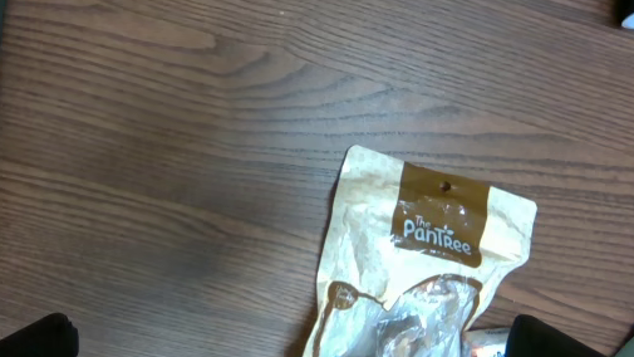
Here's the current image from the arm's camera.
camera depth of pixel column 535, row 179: 33 centimeters
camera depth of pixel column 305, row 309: 31 centimeters
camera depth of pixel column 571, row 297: 34 centimeters
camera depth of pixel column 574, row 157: 33 centimeters
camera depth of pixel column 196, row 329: 30 centimeters
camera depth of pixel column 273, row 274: 31 centimeters
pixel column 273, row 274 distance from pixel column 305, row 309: 4 centimeters
